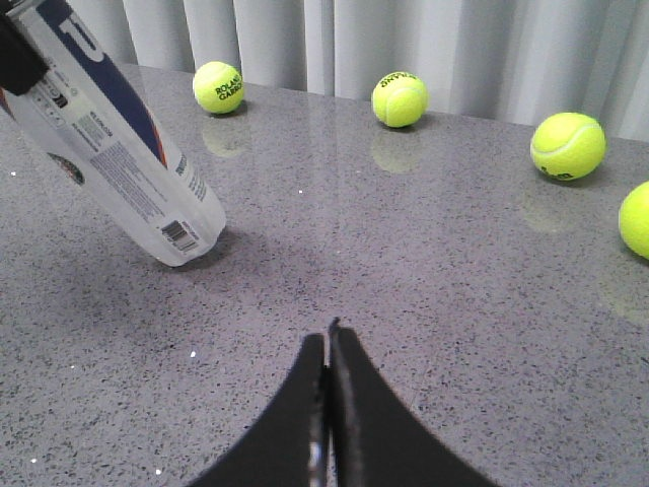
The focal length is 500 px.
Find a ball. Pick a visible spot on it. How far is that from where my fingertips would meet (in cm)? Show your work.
Where the fingertips would meet: pixel (334, 368), depth ~ 11.7 cm
Ball: pixel (400, 96), depth ~ 59.8 cm
Forward = object depth - fingertip depth = 59.8 - 11.7 = 48.1 cm
Right of the fingertips ~ 9.1 cm
Down from the fingertips ~ -19.3 cm
Total distance = sqrt(forward**2 + right**2 + down**2) = sqrt(48.1**2 + 9.1**2 + (-19.3)**2) = 52.6 cm
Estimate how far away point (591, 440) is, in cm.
28.2
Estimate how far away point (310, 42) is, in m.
0.72
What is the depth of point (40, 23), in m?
0.29
